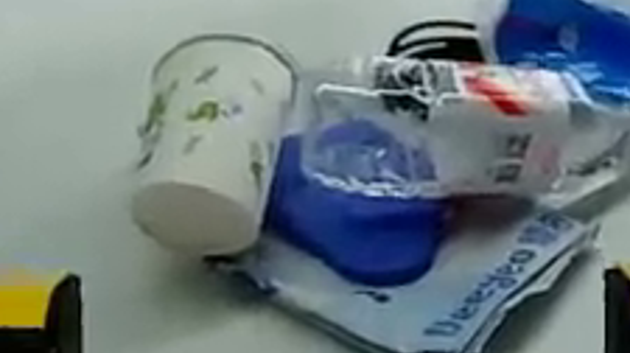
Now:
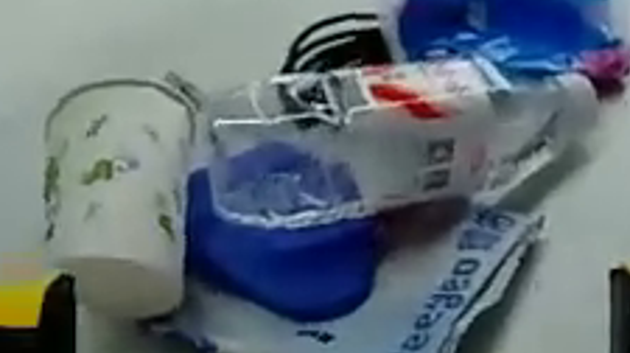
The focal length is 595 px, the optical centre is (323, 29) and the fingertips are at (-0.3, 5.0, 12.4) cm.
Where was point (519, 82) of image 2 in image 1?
[599, 101]
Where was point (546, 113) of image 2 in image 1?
[618, 133]
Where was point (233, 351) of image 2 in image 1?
[293, 296]
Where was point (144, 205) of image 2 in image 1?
[239, 149]
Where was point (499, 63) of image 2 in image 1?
[584, 81]
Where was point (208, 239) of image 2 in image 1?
[289, 198]
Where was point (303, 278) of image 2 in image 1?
[370, 245]
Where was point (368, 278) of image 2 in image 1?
[430, 255]
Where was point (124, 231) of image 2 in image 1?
[218, 167]
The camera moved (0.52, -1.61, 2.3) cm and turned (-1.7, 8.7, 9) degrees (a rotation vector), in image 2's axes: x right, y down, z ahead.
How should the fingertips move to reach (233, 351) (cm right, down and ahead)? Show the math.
Same point in image 1: (293, 296)
Lens distortion: too large to triangulate
Estimated depth ≈ 19.5 cm
Right of the camera ≈ -3.3 cm
Down from the camera ≈ 11.9 cm
From the fingertips = (right, down, depth) − fingertips = (-3.3, 11.9, 19.5) − (-0.3, 5.0, 12.4) = (-3.0, 6.9, 7.1) cm
Is that point where the fingertips would close? no
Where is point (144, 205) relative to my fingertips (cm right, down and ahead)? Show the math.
Same point in image 1: (239, 149)
Lens distortion: too large to triangulate
Estimated depth ≈ 20.2 cm
Right of the camera ≈ -6.5 cm
Down from the camera ≈ 6.4 cm
From the fingertips = (right, down, depth) − fingertips = (-6.5, 6.4, 20.2) − (-0.3, 5.0, 12.4) = (-6.2, 1.4, 7.8) cm
Is that point where the fingertips would close? no
